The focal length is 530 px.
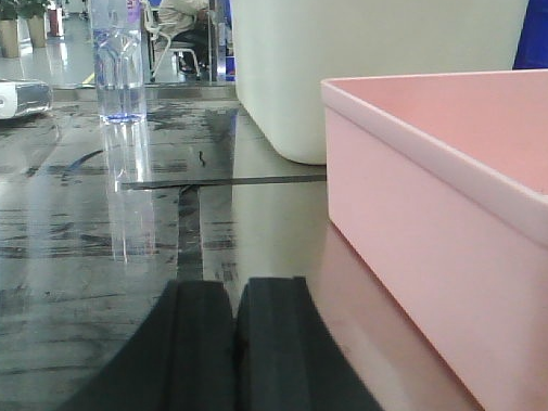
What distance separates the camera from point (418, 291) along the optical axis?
0.267m

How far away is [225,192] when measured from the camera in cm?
43.9

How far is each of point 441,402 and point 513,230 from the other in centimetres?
8.5

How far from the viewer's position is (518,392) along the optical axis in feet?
0.663

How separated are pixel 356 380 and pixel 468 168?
0.465ft

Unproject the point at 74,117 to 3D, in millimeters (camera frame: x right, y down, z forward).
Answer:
(-250, -110, 656)

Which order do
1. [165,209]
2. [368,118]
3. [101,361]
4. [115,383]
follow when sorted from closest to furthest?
[115,383]
[101,361]
[368,118]
[165,209]

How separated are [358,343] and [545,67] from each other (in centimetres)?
39.2

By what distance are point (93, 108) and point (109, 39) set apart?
12.6cm

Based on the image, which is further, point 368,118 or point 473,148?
point 473,148

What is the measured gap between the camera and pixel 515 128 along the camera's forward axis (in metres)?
0.407

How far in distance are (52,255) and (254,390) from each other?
0.286 m

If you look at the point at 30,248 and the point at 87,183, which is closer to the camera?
the point at 30,248

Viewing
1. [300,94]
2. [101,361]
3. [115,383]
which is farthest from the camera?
[300,94]

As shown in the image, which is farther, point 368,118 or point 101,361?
point 368,118

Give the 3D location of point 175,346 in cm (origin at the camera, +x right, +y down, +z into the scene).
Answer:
(-1.6, 2.3, 8.7)

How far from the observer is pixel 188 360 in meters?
0.085

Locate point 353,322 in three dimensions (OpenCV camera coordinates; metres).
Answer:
(0.039, 0.059, 0.278)

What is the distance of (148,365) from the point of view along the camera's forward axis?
0.079 m

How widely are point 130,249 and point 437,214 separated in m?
0.194

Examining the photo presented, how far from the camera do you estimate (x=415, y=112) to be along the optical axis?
387 millimetres

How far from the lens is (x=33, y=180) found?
0.450m

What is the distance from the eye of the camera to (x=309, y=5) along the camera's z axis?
436 mm
